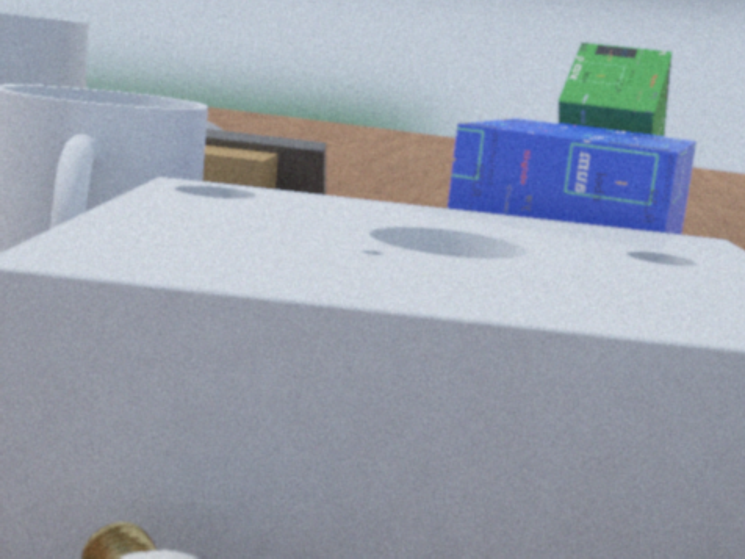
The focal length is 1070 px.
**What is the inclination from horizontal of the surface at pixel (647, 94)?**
35°

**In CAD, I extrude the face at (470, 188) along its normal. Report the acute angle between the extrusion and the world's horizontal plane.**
0°

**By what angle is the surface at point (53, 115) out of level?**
90°

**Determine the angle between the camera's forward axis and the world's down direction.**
78°

